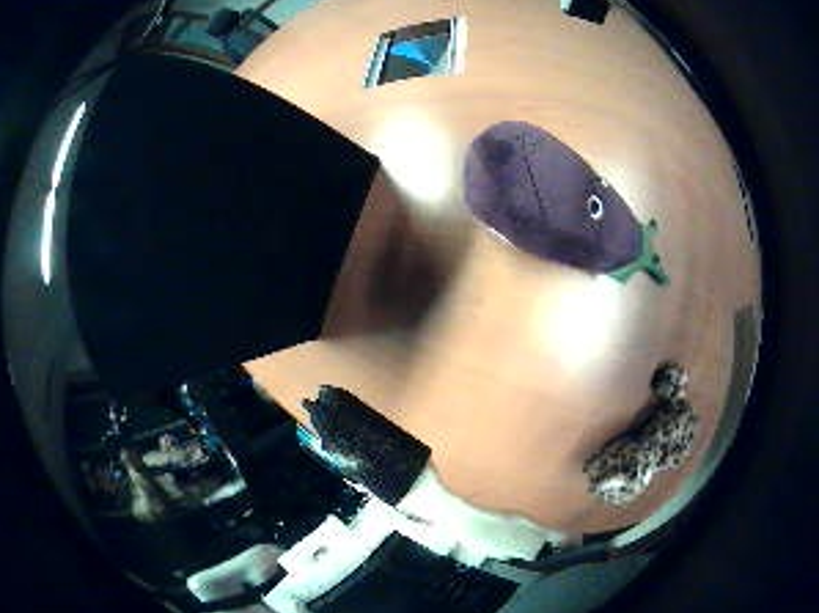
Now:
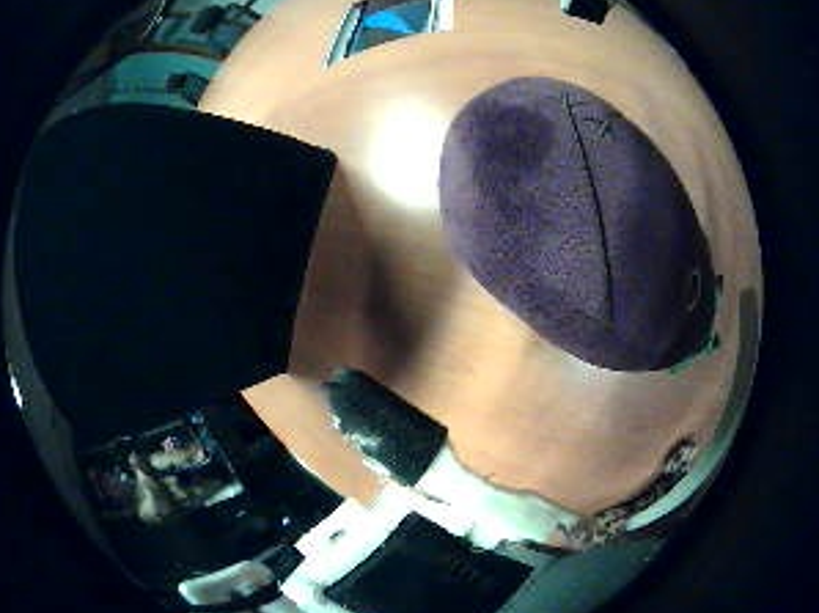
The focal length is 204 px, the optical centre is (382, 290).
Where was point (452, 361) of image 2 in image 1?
[467, 301]
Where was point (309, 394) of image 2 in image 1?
[339, 358]
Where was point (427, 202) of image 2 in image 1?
[448, 195]
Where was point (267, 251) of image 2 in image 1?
[327, 226]
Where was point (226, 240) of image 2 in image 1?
[303, 211]
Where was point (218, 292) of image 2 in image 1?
[287, 252]
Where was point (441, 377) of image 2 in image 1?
[460, 315]
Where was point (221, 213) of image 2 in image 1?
[304, 189]
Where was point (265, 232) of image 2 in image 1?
[328, 210]
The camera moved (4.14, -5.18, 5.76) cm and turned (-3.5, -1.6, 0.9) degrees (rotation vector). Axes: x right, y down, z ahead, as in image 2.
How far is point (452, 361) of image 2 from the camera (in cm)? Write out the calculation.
Match in image 1: (467, 301)
Lens distortion: small
With the camera's turn undone = (467, 301) rotated by (3.5, 1.6, -0.9) degrees = (474, 287)
Disparity in y = 287 - 361 = -74 px
Pixels from centre = 287 - 290 = -3 px
Depth = (focal length · move down - pixels from centre · move ahead) / disparity = (204 · (-5.18) - (-3) · 5.76) / (-74) = (-1056.72 - (-17.28)) / (-74) = -1039.44 / (-74) = 14.0 cm
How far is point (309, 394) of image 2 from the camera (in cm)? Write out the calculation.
Match in image 1: (339, 358)
Lens distortion: too large to triangulate
Estimated depth ≈ 23.9 cm
